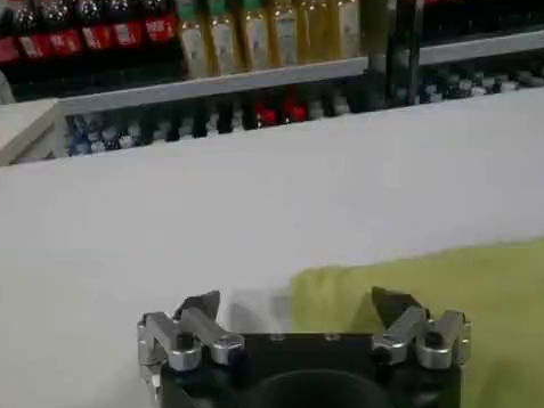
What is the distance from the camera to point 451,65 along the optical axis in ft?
3.632

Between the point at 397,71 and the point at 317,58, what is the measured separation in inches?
7.54

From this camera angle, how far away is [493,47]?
0.898 metres

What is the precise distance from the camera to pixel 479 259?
0.237 metres

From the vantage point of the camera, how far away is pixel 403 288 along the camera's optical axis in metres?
0.225

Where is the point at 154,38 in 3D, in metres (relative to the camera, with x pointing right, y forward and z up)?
(-0.264, 0.848, 0.373)

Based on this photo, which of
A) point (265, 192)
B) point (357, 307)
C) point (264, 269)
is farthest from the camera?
point (265, 192)

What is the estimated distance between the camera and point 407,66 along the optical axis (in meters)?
0.829

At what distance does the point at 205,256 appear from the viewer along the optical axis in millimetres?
269

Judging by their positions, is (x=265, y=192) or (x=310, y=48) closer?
(x=265, y=192)

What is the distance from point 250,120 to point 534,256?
0.870 meters

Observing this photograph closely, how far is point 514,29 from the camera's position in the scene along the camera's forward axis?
909 mm

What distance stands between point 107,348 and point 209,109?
3.213 ft

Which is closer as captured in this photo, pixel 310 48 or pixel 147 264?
pixel 147 264

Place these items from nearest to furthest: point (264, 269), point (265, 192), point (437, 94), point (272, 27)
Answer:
point (264, 269) < point (265, 192) < point (272, 27) < point (437, 94)

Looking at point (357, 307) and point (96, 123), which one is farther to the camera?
point (96, 123)

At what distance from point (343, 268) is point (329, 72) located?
748 millimetres

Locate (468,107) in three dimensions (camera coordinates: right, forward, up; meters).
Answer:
(0.224, 0.427, 0.110)

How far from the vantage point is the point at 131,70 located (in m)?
0.887

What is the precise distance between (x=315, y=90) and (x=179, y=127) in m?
0.406

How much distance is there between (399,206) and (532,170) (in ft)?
0.411

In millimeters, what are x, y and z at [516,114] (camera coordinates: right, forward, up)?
(263, 402, 96)

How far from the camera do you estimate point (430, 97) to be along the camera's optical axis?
1050 millimetres
